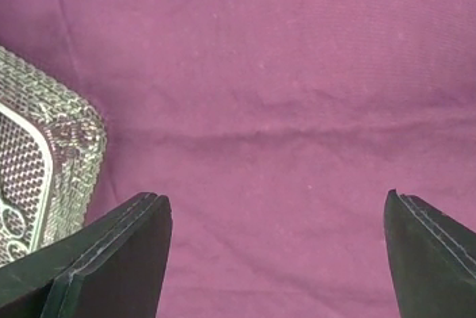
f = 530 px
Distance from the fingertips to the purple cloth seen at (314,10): seventeen centimetres.
